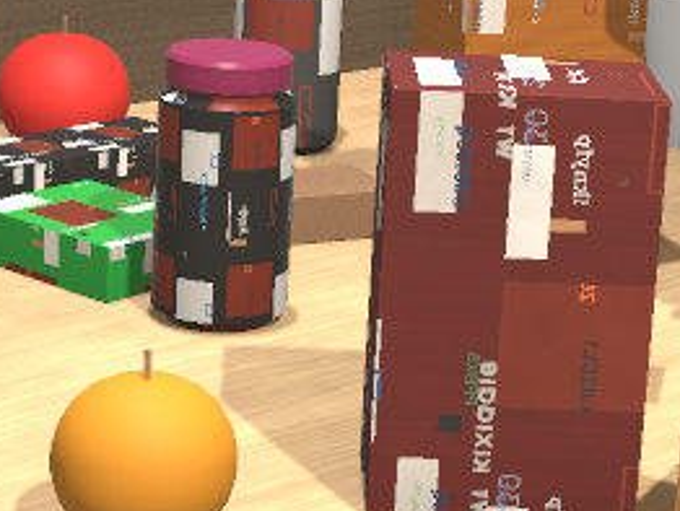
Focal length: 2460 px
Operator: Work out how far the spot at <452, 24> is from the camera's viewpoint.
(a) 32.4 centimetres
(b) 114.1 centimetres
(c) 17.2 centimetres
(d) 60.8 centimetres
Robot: (b)
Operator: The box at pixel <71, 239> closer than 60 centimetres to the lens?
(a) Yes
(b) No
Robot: (b)
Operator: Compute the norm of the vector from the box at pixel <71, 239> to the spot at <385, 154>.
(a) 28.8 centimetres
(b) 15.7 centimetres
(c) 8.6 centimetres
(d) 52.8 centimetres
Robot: (a)
